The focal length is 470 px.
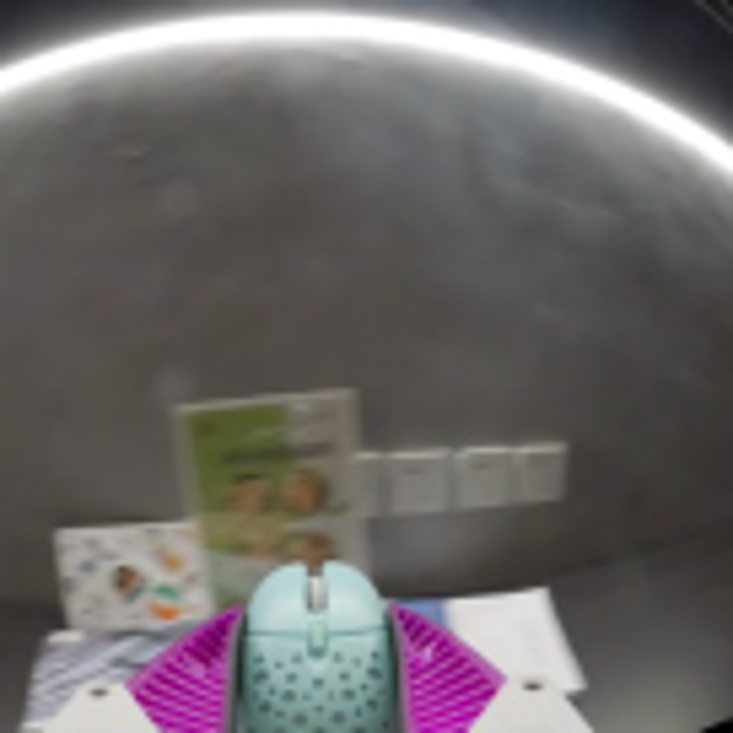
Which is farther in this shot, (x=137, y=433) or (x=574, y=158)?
(x=574, y=158)

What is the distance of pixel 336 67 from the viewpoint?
657 mm

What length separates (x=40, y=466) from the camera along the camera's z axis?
556 millimetres

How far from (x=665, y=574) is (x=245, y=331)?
32.09 inches

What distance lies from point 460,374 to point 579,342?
0.222 meters

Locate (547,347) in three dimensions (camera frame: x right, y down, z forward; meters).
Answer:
(0.282, -0.036, 0.699)

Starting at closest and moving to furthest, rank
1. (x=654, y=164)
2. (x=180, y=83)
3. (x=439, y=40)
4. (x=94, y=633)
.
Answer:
(x=94, y=633), (x=180, y=83), (x=439, y=40), (x=654, y=164)

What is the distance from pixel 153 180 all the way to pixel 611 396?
2.599 feet

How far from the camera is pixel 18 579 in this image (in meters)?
0.539

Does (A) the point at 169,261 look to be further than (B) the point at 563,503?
No

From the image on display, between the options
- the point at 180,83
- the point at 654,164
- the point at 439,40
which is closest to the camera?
the point at 180,83

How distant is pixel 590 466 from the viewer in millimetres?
713

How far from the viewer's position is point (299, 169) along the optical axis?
63.7 cm

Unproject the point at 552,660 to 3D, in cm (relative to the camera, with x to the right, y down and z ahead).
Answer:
(23.1, 32.9, 44.0)

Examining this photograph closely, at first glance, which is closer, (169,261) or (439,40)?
(169,261)

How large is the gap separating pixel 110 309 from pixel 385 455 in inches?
17.15

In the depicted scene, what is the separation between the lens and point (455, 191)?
679 millimetres

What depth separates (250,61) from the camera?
0.633 metres

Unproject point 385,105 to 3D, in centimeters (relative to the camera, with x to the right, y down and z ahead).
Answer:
(4.2, -41.8, 66.6)

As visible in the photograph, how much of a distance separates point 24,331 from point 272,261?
0.382m

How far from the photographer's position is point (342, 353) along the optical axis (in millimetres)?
640

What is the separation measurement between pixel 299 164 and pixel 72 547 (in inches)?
24.82

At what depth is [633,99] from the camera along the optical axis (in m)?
0.790
